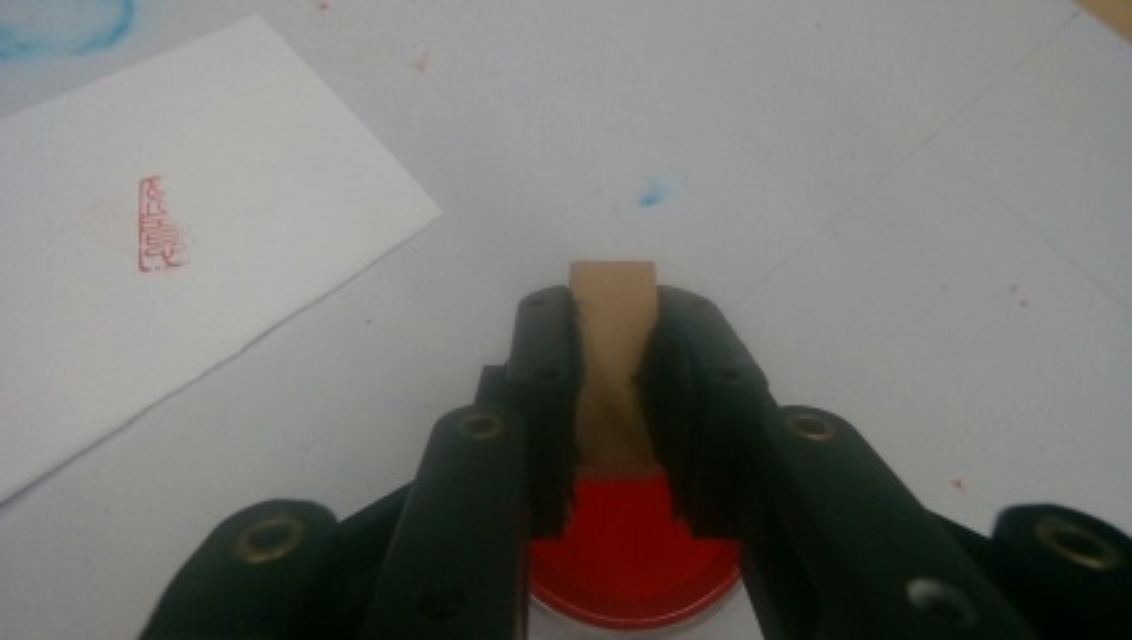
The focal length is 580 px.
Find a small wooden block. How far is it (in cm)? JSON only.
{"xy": [615, 286], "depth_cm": 10.4}
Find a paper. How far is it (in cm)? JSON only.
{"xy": [206, 193], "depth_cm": 17.3}
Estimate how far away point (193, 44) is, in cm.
19.5
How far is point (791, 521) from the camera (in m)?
0.061
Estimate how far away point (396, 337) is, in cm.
16.5
